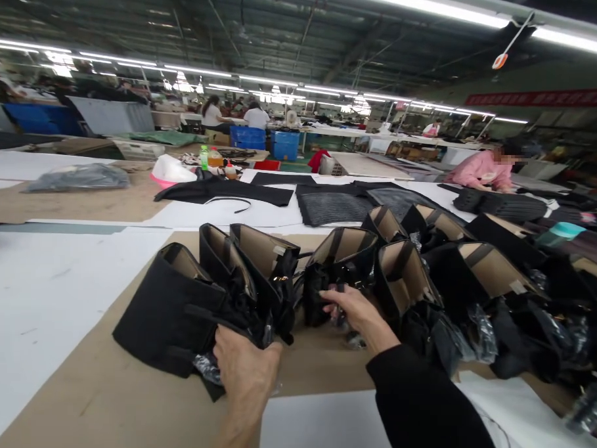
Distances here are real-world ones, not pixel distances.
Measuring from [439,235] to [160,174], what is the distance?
1.313 meters

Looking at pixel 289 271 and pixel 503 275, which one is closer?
pixel 289 271

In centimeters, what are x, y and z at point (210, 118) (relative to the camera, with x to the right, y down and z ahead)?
(-185.5, -295.1, 416.3)

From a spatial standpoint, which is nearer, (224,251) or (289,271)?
(289,271)

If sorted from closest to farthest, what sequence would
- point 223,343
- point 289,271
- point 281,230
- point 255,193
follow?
point 223,343 < point 289,271 < point 281,230 < point 255,193

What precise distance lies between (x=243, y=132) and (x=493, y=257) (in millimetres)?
4118

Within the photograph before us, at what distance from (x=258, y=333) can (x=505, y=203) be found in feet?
4.659

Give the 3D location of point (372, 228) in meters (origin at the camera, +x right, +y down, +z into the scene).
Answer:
(0.215, 0.016, 0.585)

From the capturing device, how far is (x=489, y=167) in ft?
5.789

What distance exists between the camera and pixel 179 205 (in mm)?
959

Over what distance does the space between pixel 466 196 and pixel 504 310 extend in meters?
1.161

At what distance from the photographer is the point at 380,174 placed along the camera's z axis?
5.757 ft

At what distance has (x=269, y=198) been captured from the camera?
1.096 m

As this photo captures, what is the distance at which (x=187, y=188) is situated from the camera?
1.020 metres

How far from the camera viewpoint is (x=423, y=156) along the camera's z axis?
6823mm

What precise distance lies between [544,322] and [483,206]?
3.429 ft

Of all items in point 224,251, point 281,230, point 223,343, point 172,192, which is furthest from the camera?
point 172,192

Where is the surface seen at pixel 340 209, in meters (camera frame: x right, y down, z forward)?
(0.217, -0.105, 1.038)

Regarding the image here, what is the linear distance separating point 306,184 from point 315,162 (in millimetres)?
1350

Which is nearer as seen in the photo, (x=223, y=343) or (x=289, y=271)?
(x=223, y=343)

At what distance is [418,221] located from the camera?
26.67 inches

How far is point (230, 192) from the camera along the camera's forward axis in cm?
112.2

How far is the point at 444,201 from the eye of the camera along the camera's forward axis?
1381mm
